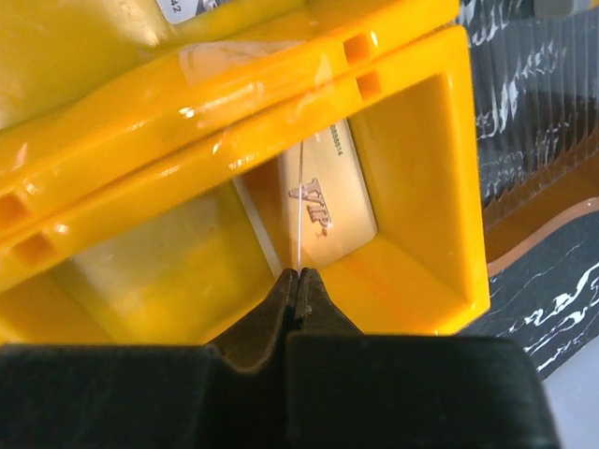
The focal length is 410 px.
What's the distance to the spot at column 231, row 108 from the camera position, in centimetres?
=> 9.6 centimetres
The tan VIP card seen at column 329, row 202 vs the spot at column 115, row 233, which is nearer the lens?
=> the spot at column 115, row 233
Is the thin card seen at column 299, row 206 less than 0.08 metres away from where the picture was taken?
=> no
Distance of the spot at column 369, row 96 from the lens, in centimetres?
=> 10.8 centimetres
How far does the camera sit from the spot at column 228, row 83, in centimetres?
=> 9.4 centimetres
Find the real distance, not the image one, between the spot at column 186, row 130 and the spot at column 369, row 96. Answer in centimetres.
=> 4.8 centimetres
